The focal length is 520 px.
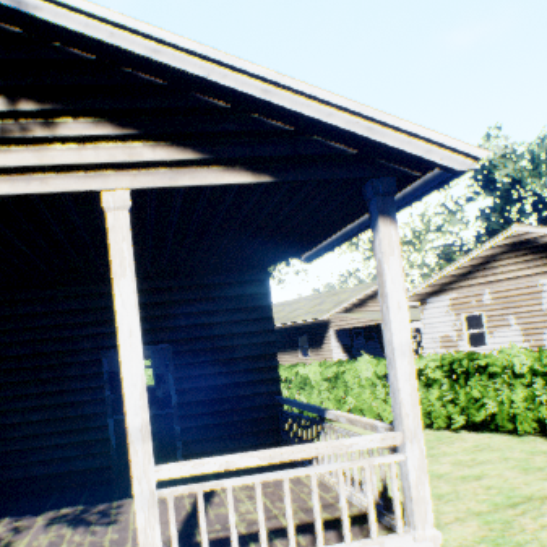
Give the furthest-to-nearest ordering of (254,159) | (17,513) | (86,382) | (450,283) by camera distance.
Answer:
(450,283) → (86,382) → (17,513) → (254,159)

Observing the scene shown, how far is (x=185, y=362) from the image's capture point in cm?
929

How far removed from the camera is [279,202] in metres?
5.53

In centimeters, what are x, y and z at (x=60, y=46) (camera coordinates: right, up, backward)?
(-187, 195, -462)

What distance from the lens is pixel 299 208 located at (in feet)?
19.3

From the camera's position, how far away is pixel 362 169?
5145 mm

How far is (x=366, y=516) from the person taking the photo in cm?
567

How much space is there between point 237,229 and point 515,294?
18444 mm

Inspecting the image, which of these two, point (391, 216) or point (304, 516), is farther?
point (304, 516)

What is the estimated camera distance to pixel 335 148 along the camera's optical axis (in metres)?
5.11

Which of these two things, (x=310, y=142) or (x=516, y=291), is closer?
(x=310, y=142)

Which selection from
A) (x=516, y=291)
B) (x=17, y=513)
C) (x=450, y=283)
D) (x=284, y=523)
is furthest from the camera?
(x=450, y=283)

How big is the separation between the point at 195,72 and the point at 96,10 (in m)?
0.85

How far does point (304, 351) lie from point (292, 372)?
2474 cm

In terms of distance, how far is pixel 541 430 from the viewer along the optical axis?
46.5ft

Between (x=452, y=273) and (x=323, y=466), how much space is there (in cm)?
2080

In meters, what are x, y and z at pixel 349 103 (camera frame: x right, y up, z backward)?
(0.60, 1.38, -4.53)

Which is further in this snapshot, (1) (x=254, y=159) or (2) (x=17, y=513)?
(2) (x=17, y=513)

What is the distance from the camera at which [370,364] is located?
1740 centimetres

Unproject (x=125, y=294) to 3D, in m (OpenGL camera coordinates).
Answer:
(-1.29, -0.19, -4.40)

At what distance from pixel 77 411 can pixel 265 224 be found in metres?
5.01

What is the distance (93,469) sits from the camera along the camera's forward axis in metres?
8.57

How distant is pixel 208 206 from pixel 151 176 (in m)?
0.87
